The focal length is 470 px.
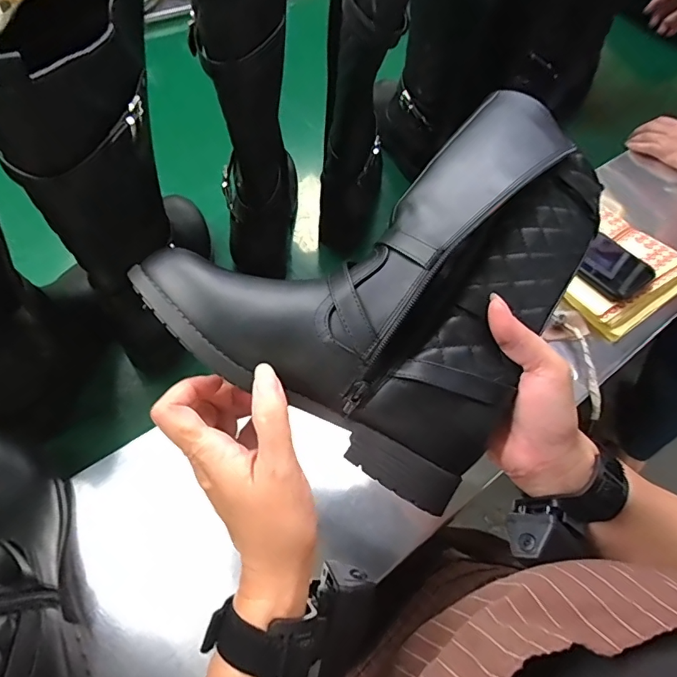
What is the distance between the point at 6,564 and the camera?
0.319 metres

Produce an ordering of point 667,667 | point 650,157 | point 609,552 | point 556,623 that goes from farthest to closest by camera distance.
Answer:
point 650,157 > point 609,552 > point 556,623 > point 667,667

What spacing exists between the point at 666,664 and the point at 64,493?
445 mm

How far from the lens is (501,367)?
0.309 m

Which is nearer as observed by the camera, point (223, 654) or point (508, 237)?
point (223, 654)

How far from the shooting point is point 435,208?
31.7 centimetres

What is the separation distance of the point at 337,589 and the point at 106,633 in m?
0.340

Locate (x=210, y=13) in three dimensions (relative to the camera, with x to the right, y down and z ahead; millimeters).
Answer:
(-92, -234, 335)

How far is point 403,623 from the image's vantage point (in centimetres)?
40.7

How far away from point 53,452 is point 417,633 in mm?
365

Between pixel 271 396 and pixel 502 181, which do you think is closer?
pixel 271 396

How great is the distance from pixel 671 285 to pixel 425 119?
39.6cm

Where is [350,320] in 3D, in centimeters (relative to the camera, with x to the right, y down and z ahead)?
(0.7, -1.1, 28.7)

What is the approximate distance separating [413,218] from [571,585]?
0.762 feet

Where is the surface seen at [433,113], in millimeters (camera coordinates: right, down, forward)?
(136, -321, 665)

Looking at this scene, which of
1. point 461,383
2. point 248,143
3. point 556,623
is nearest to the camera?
point 556,623

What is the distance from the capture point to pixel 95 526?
0.710 meters

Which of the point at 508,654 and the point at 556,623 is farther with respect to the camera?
the point at 556,623

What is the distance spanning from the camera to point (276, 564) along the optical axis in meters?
0.248

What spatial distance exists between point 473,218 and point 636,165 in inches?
28.31

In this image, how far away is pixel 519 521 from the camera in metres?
0.305

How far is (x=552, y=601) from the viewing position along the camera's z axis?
239 mm

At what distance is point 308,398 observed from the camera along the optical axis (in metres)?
0.294
